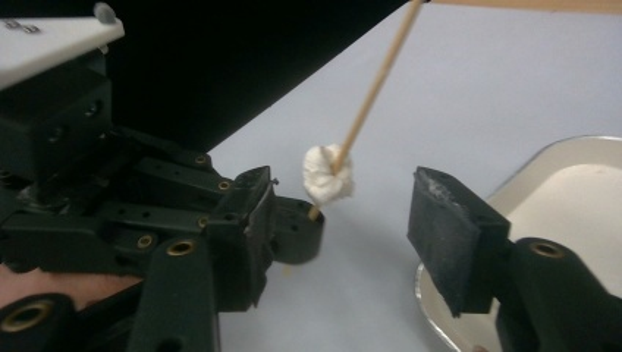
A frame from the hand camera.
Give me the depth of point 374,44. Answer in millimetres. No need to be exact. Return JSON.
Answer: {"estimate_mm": 416}
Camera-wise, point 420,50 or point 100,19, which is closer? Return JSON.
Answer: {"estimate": "point 100,19"}
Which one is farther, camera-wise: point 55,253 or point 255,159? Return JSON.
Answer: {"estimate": "point 255,159"}
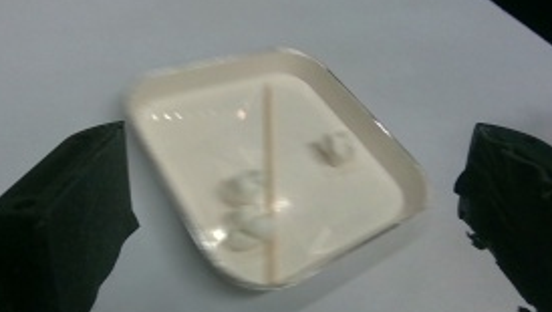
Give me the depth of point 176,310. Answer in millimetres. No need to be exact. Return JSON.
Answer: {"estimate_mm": 197}
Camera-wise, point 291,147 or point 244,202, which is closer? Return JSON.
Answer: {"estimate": "point 244,202"}
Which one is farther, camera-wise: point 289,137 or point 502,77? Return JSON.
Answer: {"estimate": "point 502,77"}
